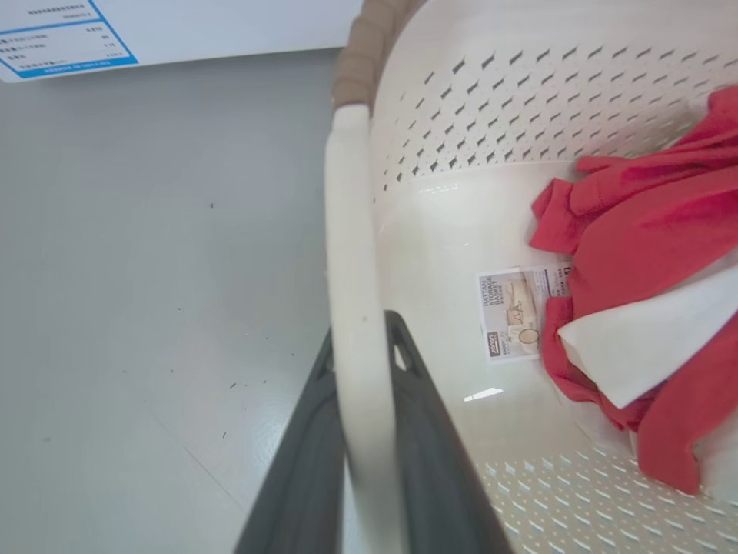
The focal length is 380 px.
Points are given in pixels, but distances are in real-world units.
The straight-line distance between the point at x=210, y=29 and the point at x=535, y=428 is 31.1cm.
The z-distance from the camera to the point at x=535, y=428 is 24.6cm.
The estimated depth of the point at x=314, y=248 from the camera is 25.3cm.
